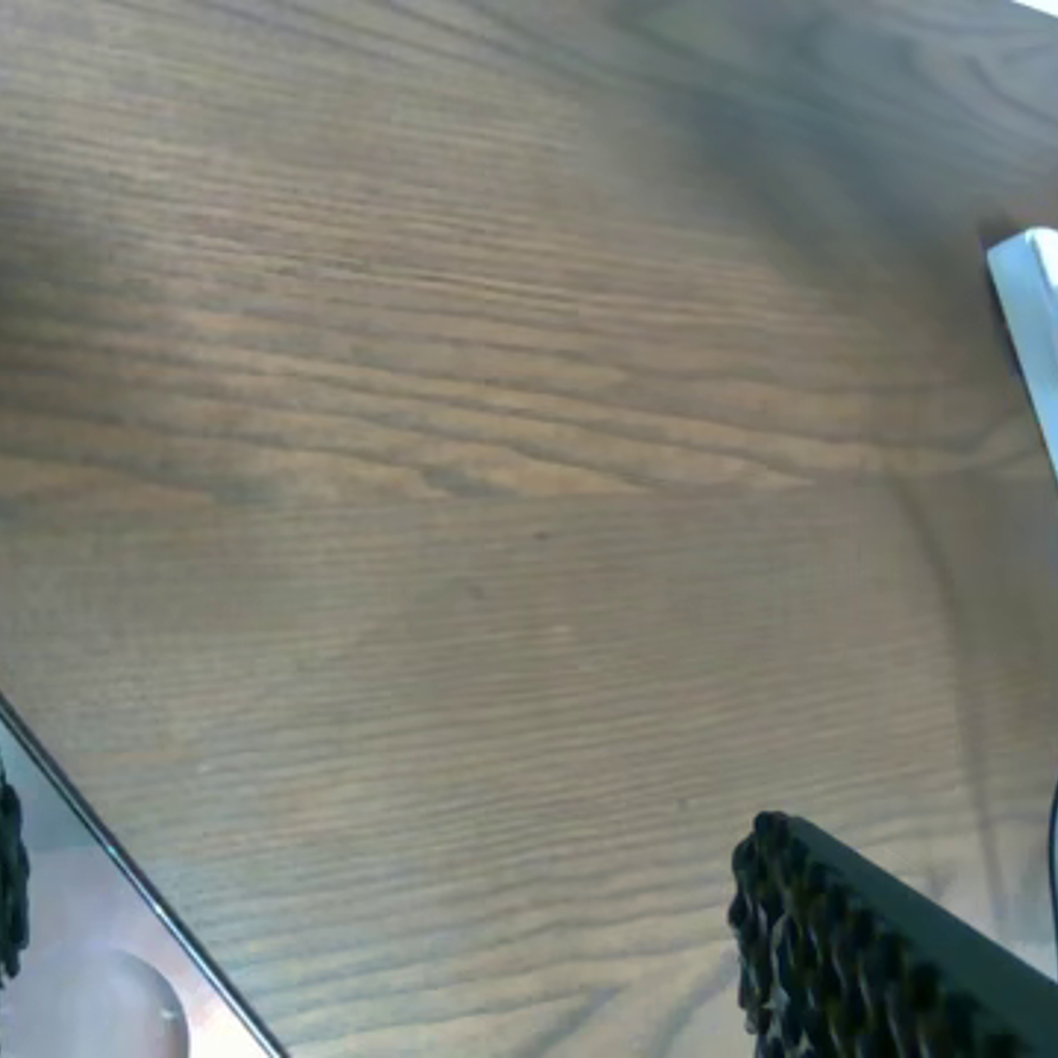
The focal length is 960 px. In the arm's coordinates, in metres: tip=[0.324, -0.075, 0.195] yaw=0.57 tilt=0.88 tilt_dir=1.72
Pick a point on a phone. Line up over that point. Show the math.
Phone: pixel (119, 994)
Spot straight below the gripper: (78, 852)
Gap right in the picture ≈ 0.015 m
Gap up in the picture ≈ -0.037 m
Picture right, in the arm's axes = (cos(yaw), sin(yaw)) = (cos(0.57), sin(0.57)) = (0.842, 0.540)
Picture up, in the arm's axes = (-sin(yaw), cos(yaw)) = (-0.540, 0.842)
Move = gap right × picture right + gap up × picture up = 0.015 × (0.842, 0.540) + (-0.037) × (-0.540, 0.842) = (0.033, -0.023) m
New position = tip + move = (0.324, -0.075) + (0.033, -0.023) = (0.357, -0.098) m
Length of the move = √(0.033² + (-0.023)²) = 0.040 m
Lined up before the move (within 0.02 m)? 0.040 ≥ 0.02, so no
